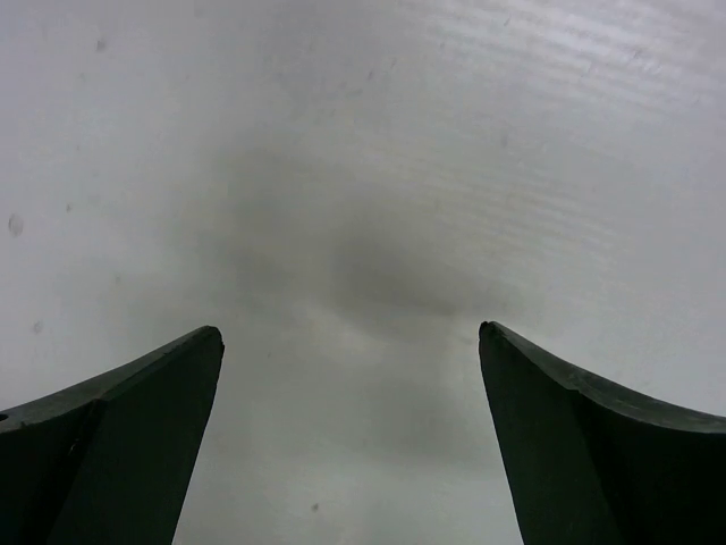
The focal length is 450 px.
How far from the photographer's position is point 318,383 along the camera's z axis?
0.19 metres

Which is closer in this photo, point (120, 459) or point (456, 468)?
point (120, 459)

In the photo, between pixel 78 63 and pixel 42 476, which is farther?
pixel 78 63

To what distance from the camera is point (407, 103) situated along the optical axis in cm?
15.1

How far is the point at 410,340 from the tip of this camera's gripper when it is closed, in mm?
37

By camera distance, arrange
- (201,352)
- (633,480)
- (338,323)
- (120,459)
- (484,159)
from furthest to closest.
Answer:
(338,323) → (484,159) → (201,352) → (120,459) → (633,480)

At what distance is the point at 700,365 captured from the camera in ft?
0.55

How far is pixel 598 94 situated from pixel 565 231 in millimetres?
45

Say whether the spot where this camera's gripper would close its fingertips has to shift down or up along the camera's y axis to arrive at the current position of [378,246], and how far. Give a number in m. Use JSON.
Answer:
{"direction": "up", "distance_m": 0.030}

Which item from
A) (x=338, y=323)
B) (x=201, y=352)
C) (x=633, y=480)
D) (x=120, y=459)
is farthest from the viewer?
(x=338, y=323)

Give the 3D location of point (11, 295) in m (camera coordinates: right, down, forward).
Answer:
(-0.154, 0.009, 0.193)

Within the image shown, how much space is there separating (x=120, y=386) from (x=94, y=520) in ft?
0.08

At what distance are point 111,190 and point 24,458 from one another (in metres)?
0.13

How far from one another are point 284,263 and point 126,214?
0.215 feet

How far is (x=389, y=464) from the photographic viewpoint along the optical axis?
197 millimetres

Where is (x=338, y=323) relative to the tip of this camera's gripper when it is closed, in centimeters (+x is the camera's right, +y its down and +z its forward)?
(-0.5, 0.0, 3.0)

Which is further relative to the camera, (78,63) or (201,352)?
(78,63)

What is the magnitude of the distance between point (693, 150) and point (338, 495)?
196mm

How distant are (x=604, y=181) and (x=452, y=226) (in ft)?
0.17

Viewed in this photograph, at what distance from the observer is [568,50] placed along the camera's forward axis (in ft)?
0.46

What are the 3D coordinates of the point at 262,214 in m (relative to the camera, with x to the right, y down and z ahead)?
(-0.039, -0.023, 0.169)

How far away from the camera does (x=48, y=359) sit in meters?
0.20

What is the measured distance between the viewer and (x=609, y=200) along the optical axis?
15.3 cm

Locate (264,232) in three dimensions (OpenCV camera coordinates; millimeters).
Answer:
(-38, -17, 171)

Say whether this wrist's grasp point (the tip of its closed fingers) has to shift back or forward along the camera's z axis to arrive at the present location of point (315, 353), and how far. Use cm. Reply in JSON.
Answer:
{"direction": "forward", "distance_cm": 3.5}

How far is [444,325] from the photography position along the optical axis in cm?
17.4

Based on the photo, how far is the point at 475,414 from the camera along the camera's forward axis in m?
0.18
